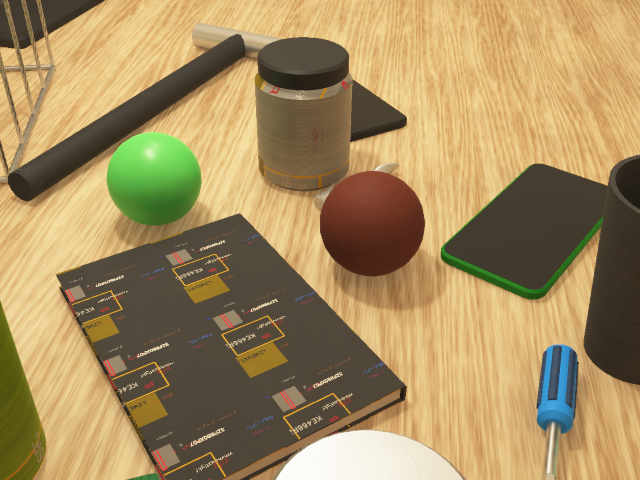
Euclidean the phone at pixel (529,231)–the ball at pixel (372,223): 139 mm
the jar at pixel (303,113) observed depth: 527 mm
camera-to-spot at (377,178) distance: 459 mm
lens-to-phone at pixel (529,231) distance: 519 mm
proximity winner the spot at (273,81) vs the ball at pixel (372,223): the ball at pixel (372,223)
